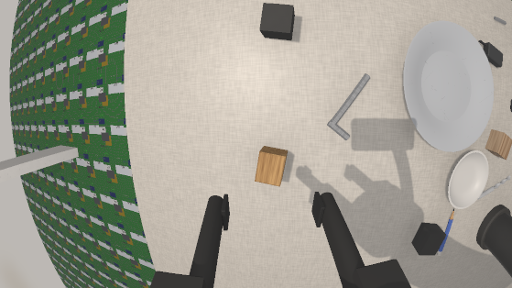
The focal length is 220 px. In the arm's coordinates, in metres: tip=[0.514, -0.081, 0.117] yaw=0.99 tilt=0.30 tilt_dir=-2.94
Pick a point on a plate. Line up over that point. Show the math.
Plate: at (448, 85)
Where the gripper would land: (289, 145)
Error right in the image: about 0.229 m
Error up in the image: about 0.086 m
Image right, in the arm's axes = (cos(yaw), sin(yaw)) = (cos(0.99), sin(0.99)) = (0.549, 0.836)
Image up, in the arm's axes = (-sin(yaw), cos(yaw)) = (-0.836, 0.549)
Move = error right * image right + error up * image up = 0.229 * (0.549, 0.836) + 0.086 * (-0.836, 0.549) = (0.054, 0.239) m
Target = tip + move = (0.514, -0.081) + (0.054, 0.239) = (0.568, 0.158) m
Length of the move = sqrt(0.054^2 + 0.239^2) = 0.245 m
Lined up to begin with (within 0.02 m)? 0.245 >= 0.02, so no
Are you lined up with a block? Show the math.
Block: at (270, 165)
Where the gripper would land: (289, 145)
Error right in the image: about -0.019 m
Error up in the image: about -0.017 m
Image right, in the arm's axes = (cos(yaw), sin(yaw)) = (cos(0.99), sin(0.99)) = (0.549, 0.836)
Image up, in the arm's axes = (-sin(yaw), cos(yaw)) = (-0.836, 0.549)
Move = error right * image right + error up * image up = -0.019 * (0.549, 0.836) + (-0.017) * (-0.836, 0.549) = (0.004, -0.025) m
Target = tip + move = (0.514, -0.081) + (0.004, -0.025) = (0.518, -0.106) m
Length of the move = sqrt(0.004^2 + (-0.025)^2) = 0.025 m
Lined up (within 0.02 m)? 0.025 >= 0.02, so no
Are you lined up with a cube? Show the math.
Cube: at (277, 21)
Where the gripper would land: (289, 145)
Error right in the image: about -0.007 m
Error up in the image: about 0.149 m
Image right, in the arm's axes = (cos(yaw), sin(yaw)) = (cos(0.99), sin(0.99)) = (0.549, 0.836)
Image up, in the arm's axes = (-sin(yaw), cos(yaw)) = (-0.836, 0.549)
Move = error right * image right + error up * image up = -0.007 * (0.549, 0.836) + 0.149 * (-0.836, 0.549) = (-0.128, 0.076) m
Target = tip + move = (0.514, -0.081) + (-0.128, 0.076) = (0.386, -0.005) m
Length of the move = sqrt((-0.128)^2 + 0.076^2) = 0.149 m
Lined up (within 0.02 m)? 0.149 >= 0.02, so no
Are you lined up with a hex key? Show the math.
Hex key: at (345, 107)
Where the gripper would land: (289, 145)
Error right in the image: about 0.070 m
Error up in the image: about 0.050 m
Image right, in the arm's axes = (cos(yaw), sin(yaw)) = (cos(0.99), sin(0.99)) = (0.549, 0.836)
Image up, in the arm's axes = (-sin(yaw), cos(yaw)) = (-0.836, 0.549)
Move = error right * image right + error up * image up = 0.070 * (0.549, 0.836) + 0.050 * (-0.836, 0.549) = (-0.003, 0.086) m
Target = tip + move = (0.514, -0.081) + (-0.003, 0.086) = (0.511, 0.005) m
Length of the move = sqrt((-0.003)^2 + 0.086^2) = 0.086 m
Lined up (within 0.02 m)? 0.086 >= 0.02, so no
